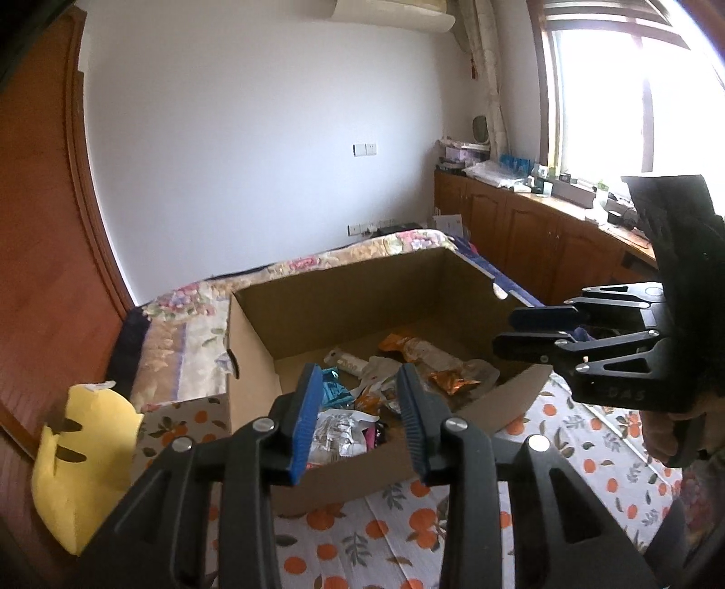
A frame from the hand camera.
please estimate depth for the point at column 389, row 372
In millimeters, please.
Around 347 mm.
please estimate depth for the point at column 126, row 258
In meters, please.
The camera is 1.474 m from the point at column 126, row 258.
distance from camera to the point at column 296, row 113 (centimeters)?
147.3 cm from the camera.
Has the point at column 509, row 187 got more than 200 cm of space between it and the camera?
Nope
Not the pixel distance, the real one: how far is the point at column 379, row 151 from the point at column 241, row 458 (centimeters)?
Around 206.8 cm, point to point.
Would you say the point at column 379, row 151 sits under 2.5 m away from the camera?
Yep
